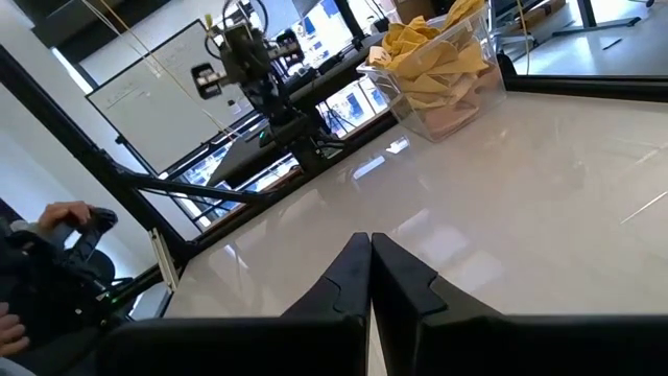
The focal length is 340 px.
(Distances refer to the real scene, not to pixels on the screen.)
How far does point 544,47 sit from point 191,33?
10.297ft

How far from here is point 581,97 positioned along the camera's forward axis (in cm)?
44.9

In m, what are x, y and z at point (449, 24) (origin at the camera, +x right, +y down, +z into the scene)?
(0.172, -0.258, 0.534)

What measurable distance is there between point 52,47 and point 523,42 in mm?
4330

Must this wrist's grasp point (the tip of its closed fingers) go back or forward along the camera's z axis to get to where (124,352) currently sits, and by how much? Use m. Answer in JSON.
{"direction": "back", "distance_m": 0.074}

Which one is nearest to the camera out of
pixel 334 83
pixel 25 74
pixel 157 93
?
pixel 25 74

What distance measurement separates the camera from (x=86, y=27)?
3072mm

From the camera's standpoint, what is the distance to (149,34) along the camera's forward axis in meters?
3.204

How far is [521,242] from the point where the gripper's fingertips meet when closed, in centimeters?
25.2

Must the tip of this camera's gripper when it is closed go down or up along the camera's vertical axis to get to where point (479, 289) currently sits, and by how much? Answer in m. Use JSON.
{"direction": "down", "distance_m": 0.069}

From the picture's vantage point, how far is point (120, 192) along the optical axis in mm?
697

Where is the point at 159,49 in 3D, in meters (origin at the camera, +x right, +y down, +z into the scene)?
(-1.600, -1.216, 2.960)

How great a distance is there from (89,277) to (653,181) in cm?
99.2

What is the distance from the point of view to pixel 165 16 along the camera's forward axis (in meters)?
3.188

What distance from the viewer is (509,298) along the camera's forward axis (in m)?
0.268

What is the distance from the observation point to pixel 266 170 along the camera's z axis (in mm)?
1098

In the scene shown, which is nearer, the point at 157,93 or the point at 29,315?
the point at 29,315

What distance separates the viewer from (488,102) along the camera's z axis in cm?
56.6

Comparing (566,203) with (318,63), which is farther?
(318,63)

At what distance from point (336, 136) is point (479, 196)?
0.516 m

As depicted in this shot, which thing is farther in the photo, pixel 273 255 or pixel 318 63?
pixel 318 63

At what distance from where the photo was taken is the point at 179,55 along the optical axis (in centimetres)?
299.3

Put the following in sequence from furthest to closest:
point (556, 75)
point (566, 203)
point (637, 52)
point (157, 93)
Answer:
point (157, 93)
point (637, 52)
point (556, 75)
point (566, 203)

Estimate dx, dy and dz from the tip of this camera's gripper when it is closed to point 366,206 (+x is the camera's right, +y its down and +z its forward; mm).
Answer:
(31, 11, 419)

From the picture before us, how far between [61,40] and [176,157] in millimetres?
1441

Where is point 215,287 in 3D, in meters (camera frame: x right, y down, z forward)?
(-0.216, 0.173, 0.583)

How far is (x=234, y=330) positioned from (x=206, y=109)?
11.305 feet
